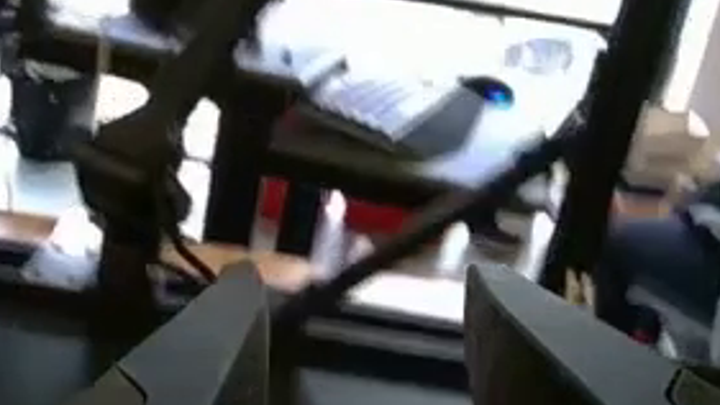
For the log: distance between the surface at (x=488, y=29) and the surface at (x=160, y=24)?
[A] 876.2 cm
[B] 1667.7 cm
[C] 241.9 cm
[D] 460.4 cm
[C] 241.9 cm
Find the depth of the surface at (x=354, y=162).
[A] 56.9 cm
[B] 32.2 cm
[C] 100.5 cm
[C] 100.5 cm
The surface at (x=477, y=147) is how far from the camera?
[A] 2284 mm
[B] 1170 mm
[B] 1170 mm
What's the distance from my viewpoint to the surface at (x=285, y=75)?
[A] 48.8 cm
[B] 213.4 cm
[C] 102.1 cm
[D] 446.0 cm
[C] 102.1 cm
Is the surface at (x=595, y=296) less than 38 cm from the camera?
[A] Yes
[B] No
[B] No
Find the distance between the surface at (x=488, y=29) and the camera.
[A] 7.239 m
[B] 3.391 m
[B] 3.391 m
